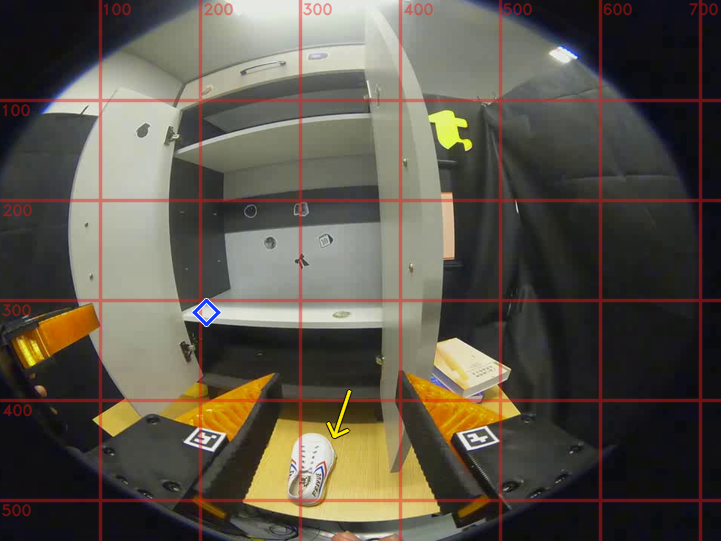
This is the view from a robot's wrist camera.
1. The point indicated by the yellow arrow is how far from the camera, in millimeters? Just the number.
408
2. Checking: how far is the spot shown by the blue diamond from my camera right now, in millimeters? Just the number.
453
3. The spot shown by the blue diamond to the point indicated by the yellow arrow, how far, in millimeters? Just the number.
433
